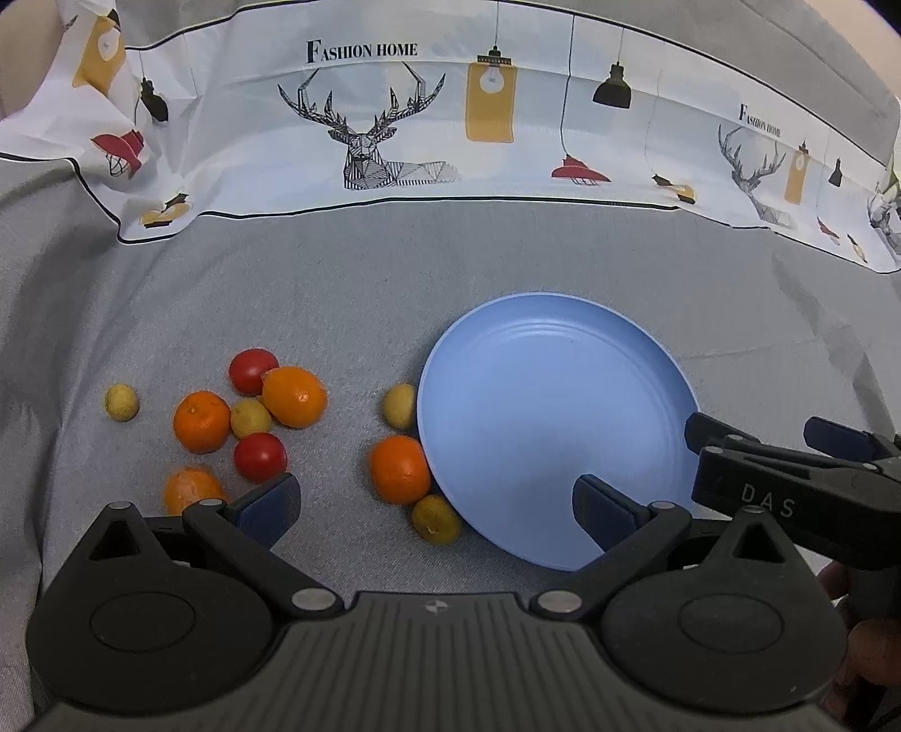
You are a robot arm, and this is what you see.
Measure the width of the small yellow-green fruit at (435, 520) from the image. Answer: 2.9 cm
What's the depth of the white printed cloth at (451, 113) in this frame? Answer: 43.7 cm
